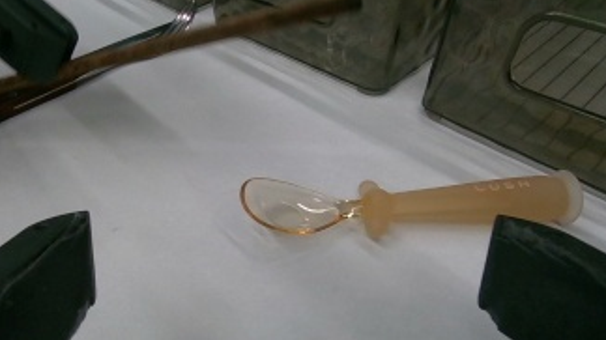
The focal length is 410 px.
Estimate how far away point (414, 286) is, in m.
0.147
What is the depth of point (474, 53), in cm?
17.5
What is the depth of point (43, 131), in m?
0.237
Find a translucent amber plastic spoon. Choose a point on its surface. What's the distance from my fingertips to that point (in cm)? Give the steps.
Where the fingertips would meet: pixel (276, 218), depth ≈ 11.2 cm
Translucent amber plastic spoon: pixel (287, 208), depth ≈ 17.8 cm
Ahead = object depth − fingertip depth = 17.8 − 11.2 = 6.6 cm
Right of the fingertips ≈ 1.0 cm
Down from the fingertips ≈ 0.0 cm
Straight-line distance = √(ahead² + right² + down²) = √(6.6² + 1.0² + 0.0²) = 6.7 cm
